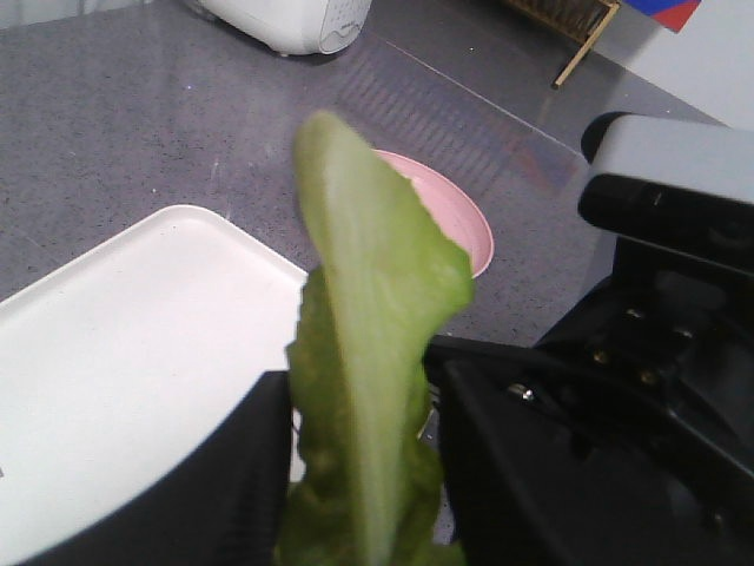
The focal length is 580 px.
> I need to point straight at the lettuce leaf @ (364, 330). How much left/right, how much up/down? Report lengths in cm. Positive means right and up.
[0.0, 2.3]
